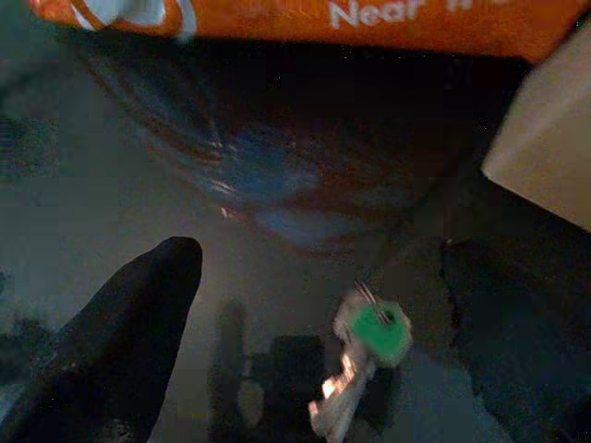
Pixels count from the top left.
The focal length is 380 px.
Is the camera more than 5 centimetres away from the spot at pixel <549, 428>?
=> Yes.
